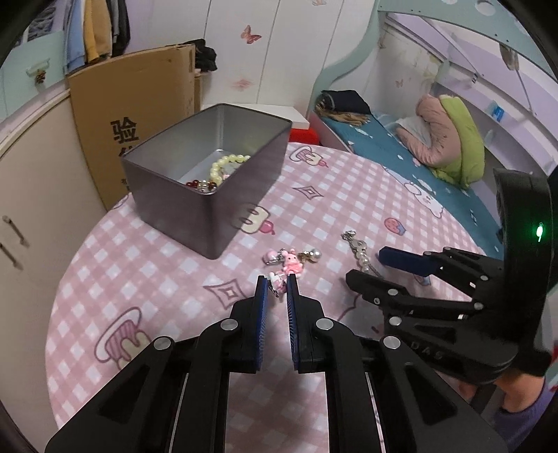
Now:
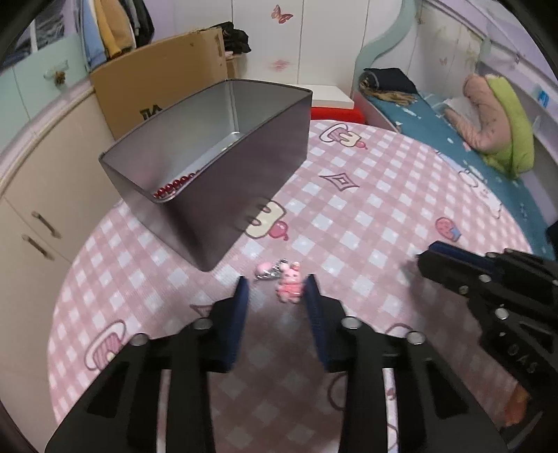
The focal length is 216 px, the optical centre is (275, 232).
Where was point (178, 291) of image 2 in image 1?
[191, 276]
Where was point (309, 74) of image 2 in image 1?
[268, 94]
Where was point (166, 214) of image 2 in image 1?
[202, 205]
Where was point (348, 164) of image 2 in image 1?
[313, 179]
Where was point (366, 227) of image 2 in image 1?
[331, 225]
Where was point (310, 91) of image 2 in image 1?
[290, 121]
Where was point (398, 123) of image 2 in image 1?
[350, 142]
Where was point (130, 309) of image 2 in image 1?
[145, 296]
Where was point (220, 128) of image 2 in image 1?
[207, 145]
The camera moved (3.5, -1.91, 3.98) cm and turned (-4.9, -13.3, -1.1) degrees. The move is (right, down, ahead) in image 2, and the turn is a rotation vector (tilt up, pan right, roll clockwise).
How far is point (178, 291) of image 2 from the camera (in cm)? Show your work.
In image 1: (191, 276)
Lens distortion: too large to triangulate
Depth ≈ 12.5 cm
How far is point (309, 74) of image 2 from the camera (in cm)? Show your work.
In image 1: (268, 94)
Lens distortion: too large to triangulate
Depth ≈ 108.9 cm
